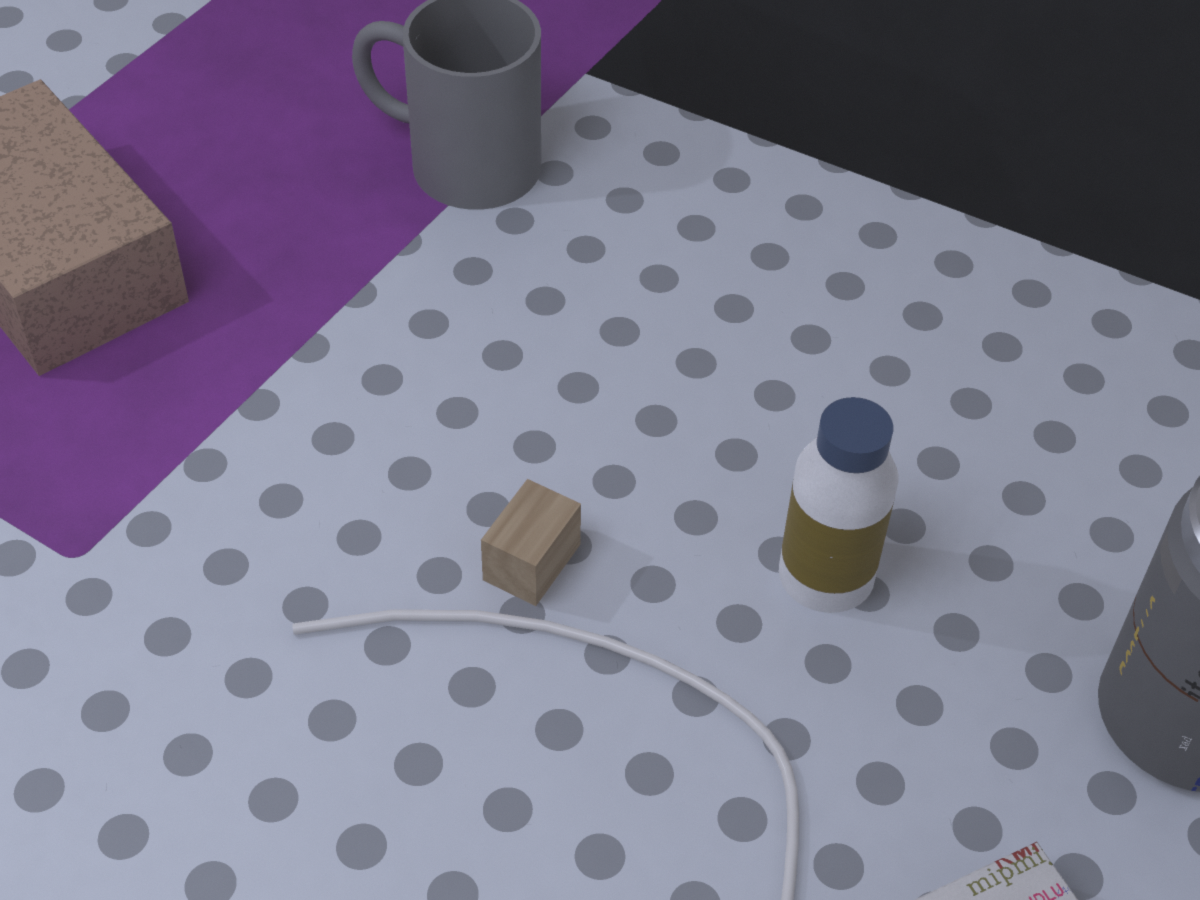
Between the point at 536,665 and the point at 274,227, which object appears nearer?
the point at 536,665

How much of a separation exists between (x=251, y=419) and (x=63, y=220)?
0.434 ft

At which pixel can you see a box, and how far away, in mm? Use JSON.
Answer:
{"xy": [74, 237], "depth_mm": 869}

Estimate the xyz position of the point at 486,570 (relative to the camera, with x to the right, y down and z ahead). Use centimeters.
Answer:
(-5.0, 5.4, 80.9)

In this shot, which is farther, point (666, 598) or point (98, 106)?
point (98, 106)

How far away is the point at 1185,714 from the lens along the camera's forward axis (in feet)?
2.350

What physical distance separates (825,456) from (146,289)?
35.9 centimetres

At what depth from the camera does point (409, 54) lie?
911 millimetres

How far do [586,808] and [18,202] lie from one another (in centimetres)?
40.9

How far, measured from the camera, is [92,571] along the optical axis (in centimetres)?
81.6

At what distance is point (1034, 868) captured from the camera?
0.703 m

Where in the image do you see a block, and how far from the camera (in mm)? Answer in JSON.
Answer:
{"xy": [531, 542], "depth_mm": 793}

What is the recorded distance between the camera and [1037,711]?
2.560ft

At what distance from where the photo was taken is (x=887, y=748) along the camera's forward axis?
767 millimetres

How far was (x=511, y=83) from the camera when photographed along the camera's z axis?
91.1 cm

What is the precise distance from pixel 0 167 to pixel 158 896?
384 millimetres

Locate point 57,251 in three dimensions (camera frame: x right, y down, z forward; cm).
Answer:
(-25.7, -9.4, 86.3)

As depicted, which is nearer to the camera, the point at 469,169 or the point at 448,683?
the point at 448,683

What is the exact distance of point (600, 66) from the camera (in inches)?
58.36
